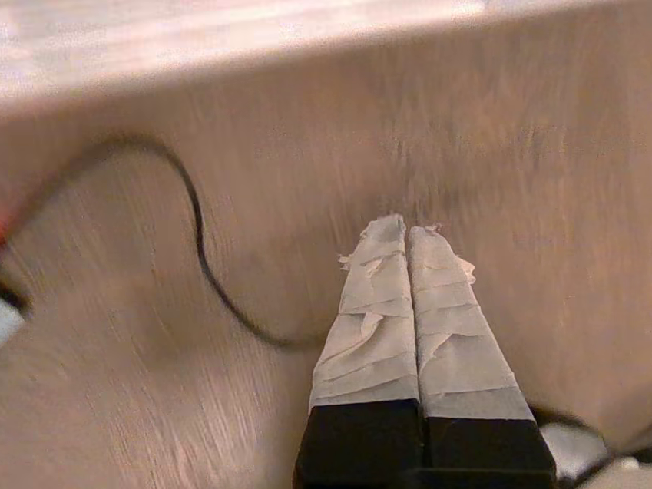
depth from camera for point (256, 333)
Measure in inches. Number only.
30.1
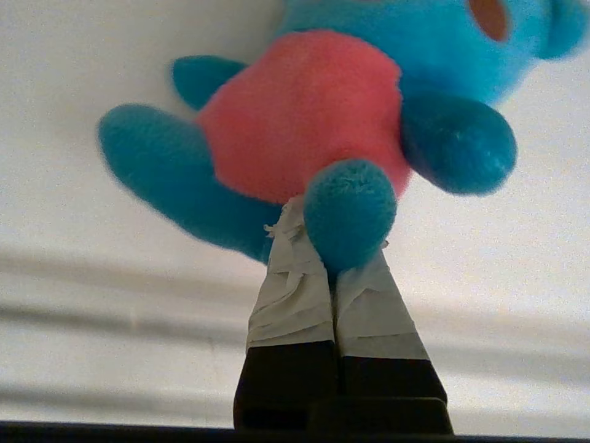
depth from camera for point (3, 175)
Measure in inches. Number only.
8.1
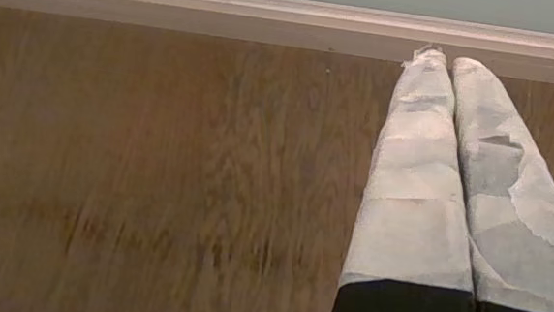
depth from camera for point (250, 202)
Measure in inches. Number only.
29.2
